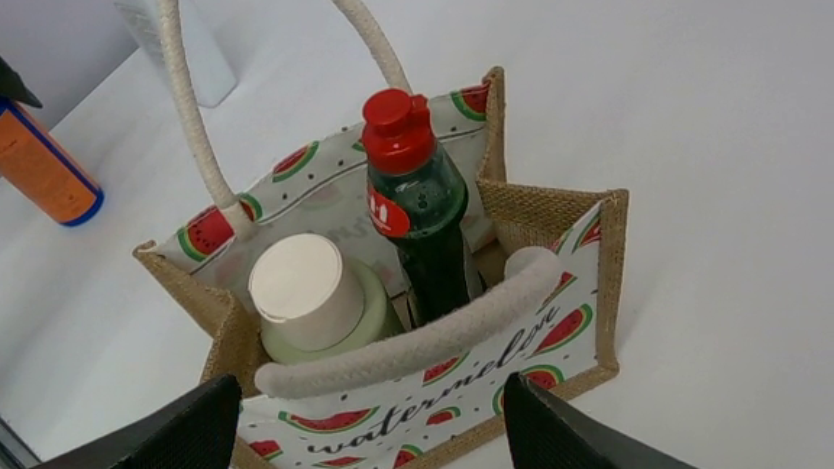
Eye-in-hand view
Input: How far forward along the gripper's pointing direction does the red cap at pixel column 397, row 138 sit relative to the gripper's fingertips? Give it in mm. Digits only.
Output: 126
Input: How distant is the bag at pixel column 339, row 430 from the gripper fingertips? Give it in mm. Digits only.
Output: 125
